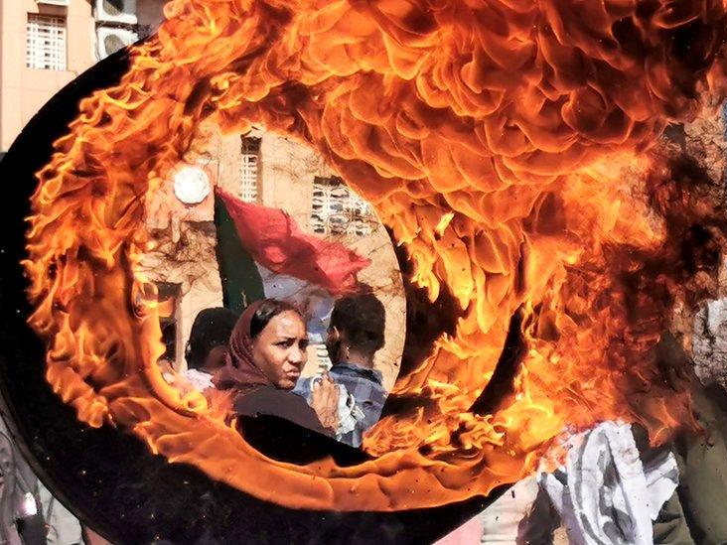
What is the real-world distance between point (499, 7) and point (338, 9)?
44 cm

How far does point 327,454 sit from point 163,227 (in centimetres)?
78

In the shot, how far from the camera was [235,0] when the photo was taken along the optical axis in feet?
15.8

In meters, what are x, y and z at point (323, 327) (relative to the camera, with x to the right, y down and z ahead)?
(-0.12, 0.17, 5.47)

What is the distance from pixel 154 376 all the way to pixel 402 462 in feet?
2.31

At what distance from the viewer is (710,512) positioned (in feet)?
24.9

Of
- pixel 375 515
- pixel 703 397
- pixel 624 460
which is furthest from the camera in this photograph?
pixel 624 460

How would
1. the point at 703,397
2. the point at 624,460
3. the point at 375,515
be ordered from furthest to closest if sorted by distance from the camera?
the point at 624,460
the point at 703,397
the point at 375,515

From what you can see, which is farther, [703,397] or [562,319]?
[703,397]

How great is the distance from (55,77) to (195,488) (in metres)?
7.39

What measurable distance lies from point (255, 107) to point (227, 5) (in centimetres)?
31

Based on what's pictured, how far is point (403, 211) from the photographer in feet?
17.2

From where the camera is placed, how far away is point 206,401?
4.89m

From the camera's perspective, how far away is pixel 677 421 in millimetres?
5663

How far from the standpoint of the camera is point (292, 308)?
17.2ft

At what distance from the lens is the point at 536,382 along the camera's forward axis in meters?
4.94

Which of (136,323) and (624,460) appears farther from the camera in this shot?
(624,460)

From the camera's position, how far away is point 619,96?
499cm

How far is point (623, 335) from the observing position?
5.19 metres

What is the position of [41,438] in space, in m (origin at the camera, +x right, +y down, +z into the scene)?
(-0.79, 0.41, 4.38)

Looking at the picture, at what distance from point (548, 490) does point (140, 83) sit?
343 cm

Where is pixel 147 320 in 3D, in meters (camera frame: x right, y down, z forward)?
(-0.58, 0.13, 4.83)
